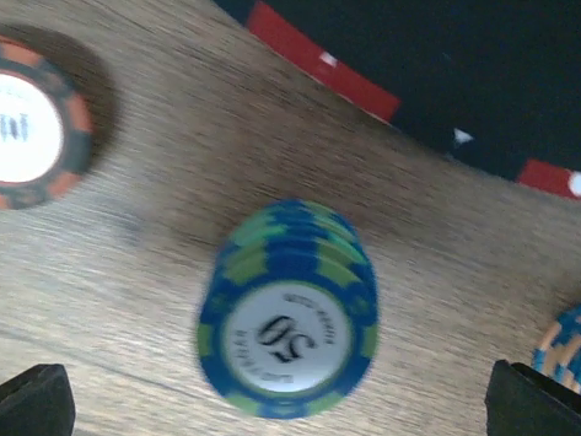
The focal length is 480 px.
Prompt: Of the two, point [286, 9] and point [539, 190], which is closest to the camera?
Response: Point [286, 9], I think.

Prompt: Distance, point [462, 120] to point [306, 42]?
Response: Close to 1.9 inches.

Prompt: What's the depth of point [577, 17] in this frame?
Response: About 5.0 inches.

